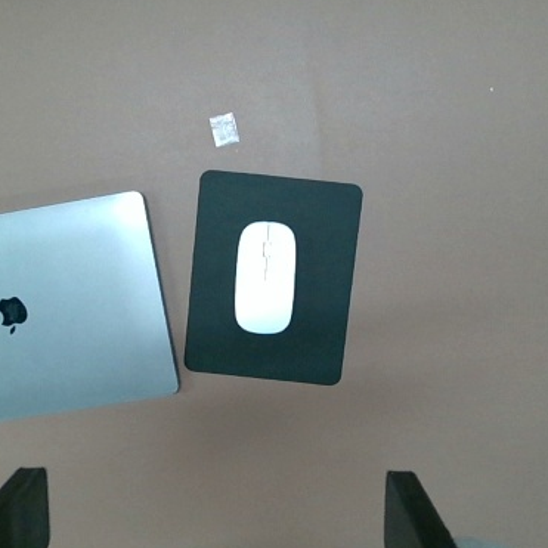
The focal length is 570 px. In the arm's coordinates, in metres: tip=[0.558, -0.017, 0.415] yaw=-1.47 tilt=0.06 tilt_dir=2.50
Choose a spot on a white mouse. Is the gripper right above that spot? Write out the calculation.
White mouse: at (265, 294)
Going straight down, the gripper lands at: (260, 274)
Offset right in the image ≈ 0.005 m
Offset up in the image ≈ -0.021 m
Image right, in the arm's axes = (cos(yaw), sin(yaw)) = (cos(-1.47), sin(-1.47)) = (0.101, -0.995)
Image up, in the arm's axes = (-sin(yaw), cos(yaw)) = (0.995, 0.101)
Move = offset right * image right + offset up * image up = 0.005 * (0.101, -0.995) + (-0.021) * (0.995, 0.101) = (-0.020, -0.007) m
Goal = tip + move = (0.558, -0.017) + (-0.020, -0.007) = (0.538, -0.024) m
Distance to move = sqrt((-0.020)^2 + (-0.007)^2) = 0.021 m
Lined up (within 0.02 m)? 0.021 >= 0.02, so no
